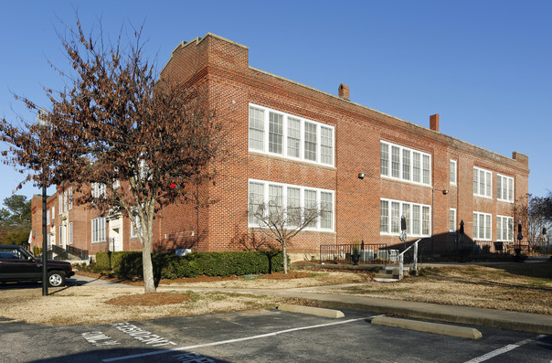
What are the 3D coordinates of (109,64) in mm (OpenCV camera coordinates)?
(-4467, -3134, 12057)

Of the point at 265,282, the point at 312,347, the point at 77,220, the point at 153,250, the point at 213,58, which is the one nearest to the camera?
the point at 312,347

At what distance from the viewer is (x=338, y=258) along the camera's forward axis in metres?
25.9

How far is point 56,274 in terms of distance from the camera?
57.3 feet

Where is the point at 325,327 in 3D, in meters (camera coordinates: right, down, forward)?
(0.97, 2.84, 8.70)

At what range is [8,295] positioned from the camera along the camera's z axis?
14680 millimetres

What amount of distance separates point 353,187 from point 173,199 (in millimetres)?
16336

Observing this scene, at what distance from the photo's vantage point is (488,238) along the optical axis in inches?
1623

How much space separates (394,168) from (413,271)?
1388 cm

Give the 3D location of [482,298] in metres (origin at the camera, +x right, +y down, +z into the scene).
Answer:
(5.51, 3.13, 11.95)

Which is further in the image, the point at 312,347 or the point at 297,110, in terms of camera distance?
the point at 297,110

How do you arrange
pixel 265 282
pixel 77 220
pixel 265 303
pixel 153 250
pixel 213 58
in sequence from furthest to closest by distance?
pixel 77 220 > pixel 153 250 > pixel 213 58 > pixel 265 282 > pixel 265 303

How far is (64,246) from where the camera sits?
163 feet

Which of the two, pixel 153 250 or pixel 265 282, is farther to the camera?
pixel 153 250

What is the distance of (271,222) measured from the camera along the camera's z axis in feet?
63.7

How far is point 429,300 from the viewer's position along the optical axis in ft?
38.2

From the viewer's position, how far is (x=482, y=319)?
881cm

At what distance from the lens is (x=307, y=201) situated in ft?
83.3

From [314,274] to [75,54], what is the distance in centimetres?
1275

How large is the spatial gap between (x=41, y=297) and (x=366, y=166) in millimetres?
20637

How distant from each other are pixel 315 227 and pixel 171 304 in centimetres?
1467

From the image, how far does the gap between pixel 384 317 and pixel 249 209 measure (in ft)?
45.7
